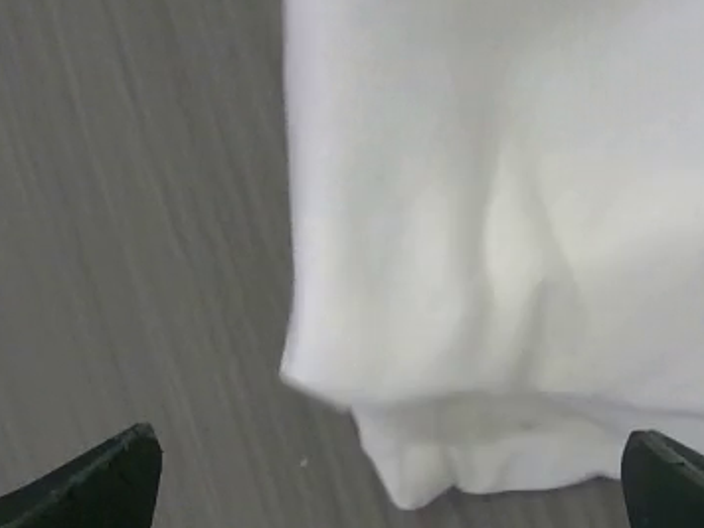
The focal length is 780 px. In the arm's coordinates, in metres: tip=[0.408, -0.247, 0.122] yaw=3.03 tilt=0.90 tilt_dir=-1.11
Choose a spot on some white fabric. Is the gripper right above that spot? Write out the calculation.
White fabric: at (673, 151)
Where the gripper would land: (580, 370)
Error right in the picture ≈ 0.022 m
Error up in the picture ≈ 0.062 m
Picture right, in the arm's axes = (cos(yaw), sin(yaw)) = (cos(3.03), sin(3.03)) = (-0.994, 0.111)
Picture up, in the arm's axes = (-sin(yaw), cos(yaw)) = (-0.111, -0.994)
Move = error right × picture right + error up × picture up = 0.022 × (-0.994, 0.111) + 0.062 × (-0.111, -0.994) = (-0.029, -0.059) m
Goal = tip + move = (0.408, -0.247) + (-0.029, -0.059) = (0.379, -0.306) m
Length of the move = √((-0.029)² + (-0.059)²) = 0.066 m
Lined up (within 0.02 m)? 0.066 ≥ 0.02, so no
